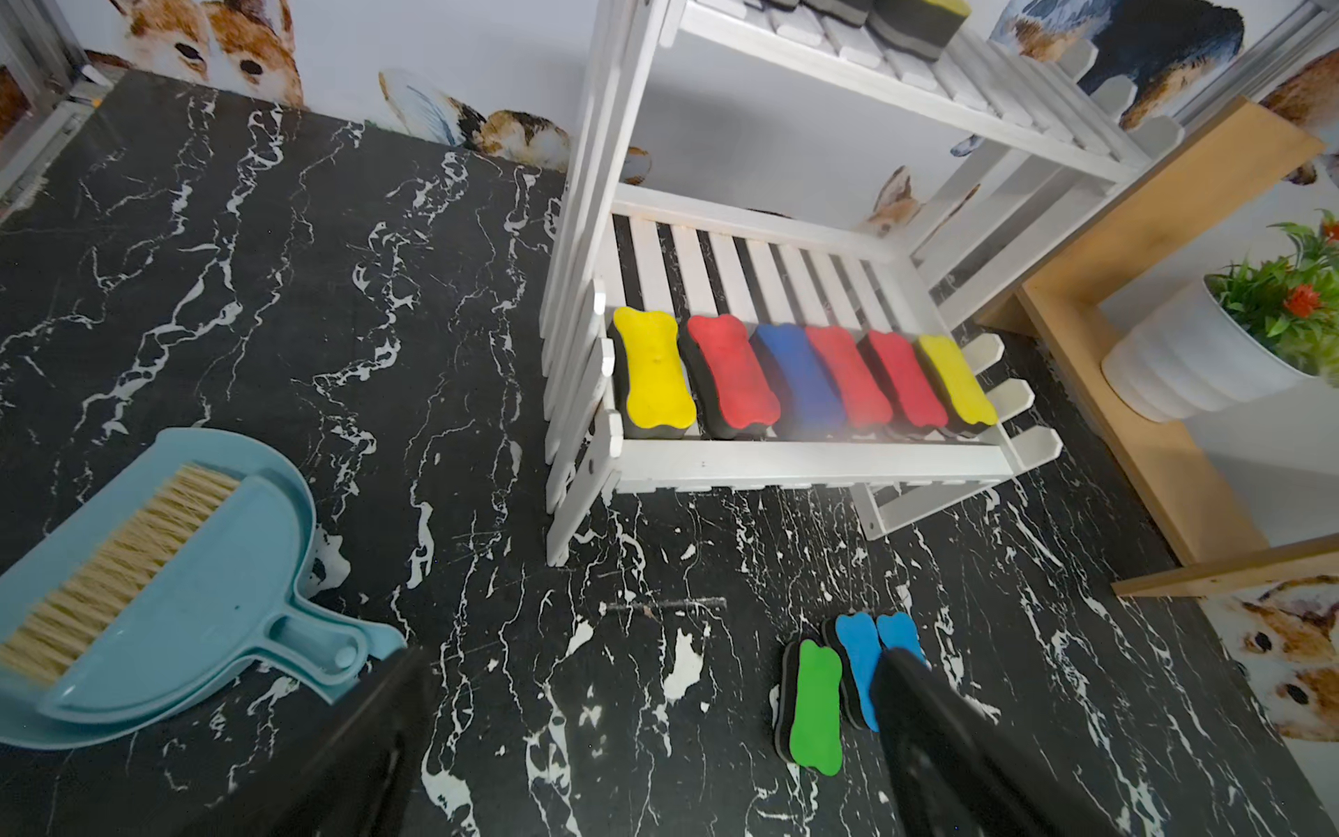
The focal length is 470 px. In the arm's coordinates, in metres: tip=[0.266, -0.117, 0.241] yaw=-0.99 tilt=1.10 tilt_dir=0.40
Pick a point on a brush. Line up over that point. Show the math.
Brush: at (169, 513)
Going straight down, the gripper lands at: (523, 721)
Gap right in the image ≈ -0.210 m
Gap up in the image ≈ 0.090 m
Image right, in the arm's axes = (cos(yaw), sin(yaw)) = (cos(-0.99), sin(-0.99)) = (0.549, -0.836)
Image up, in the arm's axes = (-sin(yaw), cos(yaw)) = (0.836, 0.549)
Move = gap right · image right + gap up · image up = -0.210 · (0.549, -0.836) + 0.090 · (0.836, 0.549) = (-0.040, 0.225) m
Target = tip + move = (0.266, -0.117) + (-0.040, 0.225) = (0.226, 0.108) m
Distance to move = √((-0.040)² + 0.225²) = 0.229 m
Lined up before moving (within 0.02 m)? 0.229 ≥ 0.02, so no
